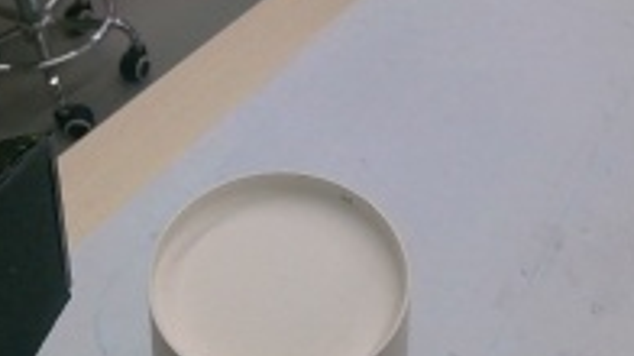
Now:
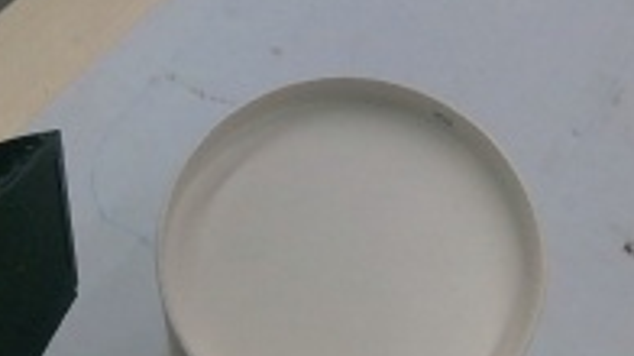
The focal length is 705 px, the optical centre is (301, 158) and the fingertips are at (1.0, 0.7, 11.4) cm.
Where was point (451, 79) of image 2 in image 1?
[412, 230]
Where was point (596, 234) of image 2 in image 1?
out of view
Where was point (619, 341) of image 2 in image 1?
out of view
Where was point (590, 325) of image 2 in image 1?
out of view
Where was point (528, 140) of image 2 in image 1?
[484, 281]
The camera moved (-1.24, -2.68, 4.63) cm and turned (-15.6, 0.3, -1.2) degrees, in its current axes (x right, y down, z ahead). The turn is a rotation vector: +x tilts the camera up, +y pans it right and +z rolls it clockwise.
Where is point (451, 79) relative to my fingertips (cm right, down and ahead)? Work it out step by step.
Match in image 1: (412, 230)
Lens distortion: small
Without the rotation = (412, 230) rotated by (15.6, -0.3, 1.2) degrees = (410, 39)
Disparity in x = 410 − 451 = -41 px
Pixels from centre = 410 − 301 = 109 px
Depth = (focal length × move right − pixels from centre × move ahead) / disparity = (705 × (-1.24) − 109 × 4.63) / (-41) = (-874.2 − 504.67) / (-41) = -1378.87 / (-41) = 33.6 cm
Right of the camera = (x − centre x) × depth / focal length = (451 − 301) × 33.6 / 705 = 7.1 cm
Down from the camera = (y − centre y) × depth / focal length = (79 − 158) × 33.6 / 705 = -3.8 cm
From the fingertips = (right, down, depth) − fingertips = (7.1, -3.8, 33.6) − (1.0, 0.7, 11.4) = (6.1, -4.5, 22.2) cm
Between the fingers? no
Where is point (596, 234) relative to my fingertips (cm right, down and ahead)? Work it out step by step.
Match in image 1: out of view, so can't triangulate
Estimated depth ≈ 29.7 cm
Right of the camera = (x − centre x) × depth / focal length = (596 − 301) × 29.7 / 705 = 12.4 cm
Down from the camera = (y − centre y) × depth / focal length = (234 − 158) × 29.7 / 705 = 3.2 cm
From the fingertips = (right, down, depth) − fingertips = (12.4, 3.2, 29.7) − (1.0, 0.7, 11.4) = (11.4, 2.5, 18.3) cm
Between the fingers? no
